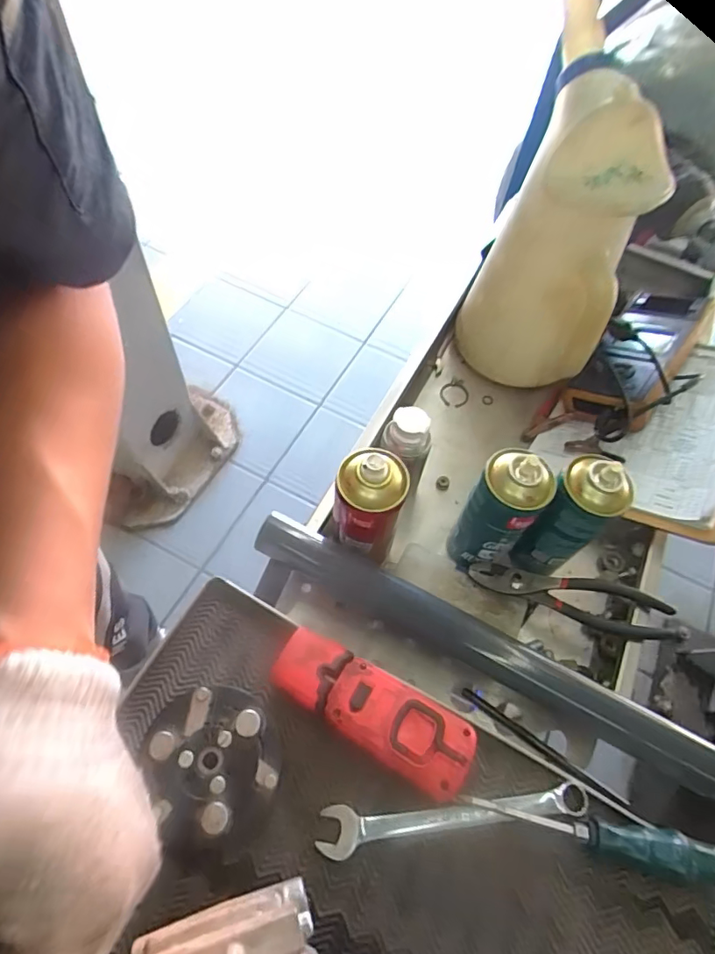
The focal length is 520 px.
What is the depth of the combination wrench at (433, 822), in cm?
38.5
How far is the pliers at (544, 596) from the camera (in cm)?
52.7
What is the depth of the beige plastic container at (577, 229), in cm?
60.4
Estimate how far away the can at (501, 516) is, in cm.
50.2
